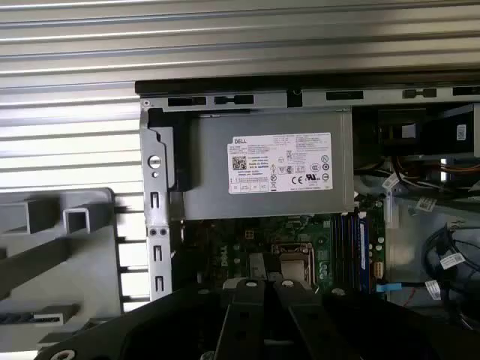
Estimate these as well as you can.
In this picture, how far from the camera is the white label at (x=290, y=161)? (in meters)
Roughly 0.223 m.
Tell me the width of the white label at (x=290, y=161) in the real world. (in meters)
Roughly 0.042 m.
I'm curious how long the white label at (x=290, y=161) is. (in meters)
Roughly 0.077 m.
